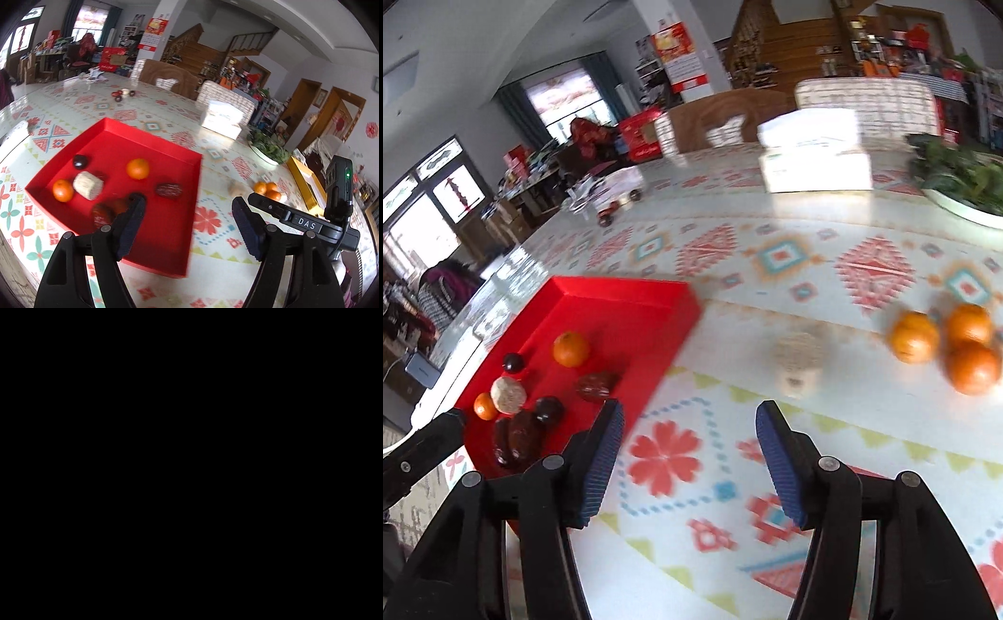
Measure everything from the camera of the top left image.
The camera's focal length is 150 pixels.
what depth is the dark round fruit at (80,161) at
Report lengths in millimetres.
185

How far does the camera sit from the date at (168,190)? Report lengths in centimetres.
21.8

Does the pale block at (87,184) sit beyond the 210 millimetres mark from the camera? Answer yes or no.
No.

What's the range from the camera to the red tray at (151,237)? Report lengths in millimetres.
169

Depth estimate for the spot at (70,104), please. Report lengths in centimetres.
31.7

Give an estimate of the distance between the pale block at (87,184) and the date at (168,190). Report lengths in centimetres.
12.0

